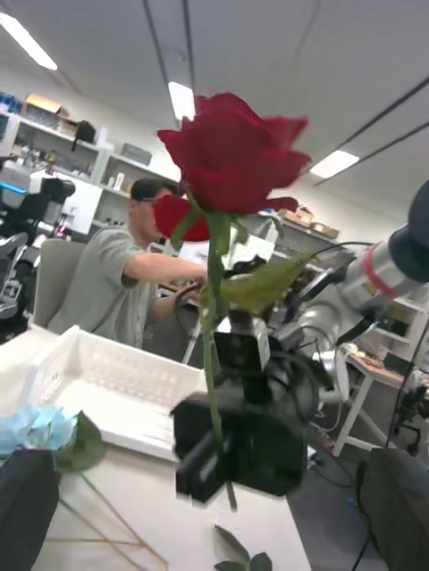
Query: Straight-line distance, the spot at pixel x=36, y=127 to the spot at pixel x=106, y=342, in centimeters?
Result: 548.5 cm
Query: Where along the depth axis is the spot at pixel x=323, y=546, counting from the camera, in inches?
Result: 67.4 in
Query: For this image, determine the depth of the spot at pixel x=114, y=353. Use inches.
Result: 34.9 in
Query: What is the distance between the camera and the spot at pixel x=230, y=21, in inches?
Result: 115.9 in
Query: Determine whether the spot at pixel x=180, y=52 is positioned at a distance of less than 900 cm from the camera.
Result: Yes
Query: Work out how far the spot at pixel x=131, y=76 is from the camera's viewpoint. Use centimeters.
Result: 444.9 cm
